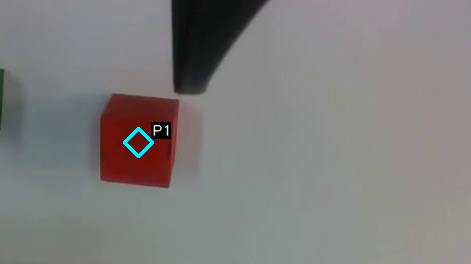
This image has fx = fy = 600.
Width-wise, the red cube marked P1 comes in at 52 millimetres.
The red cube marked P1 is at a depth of 401 millimetres.
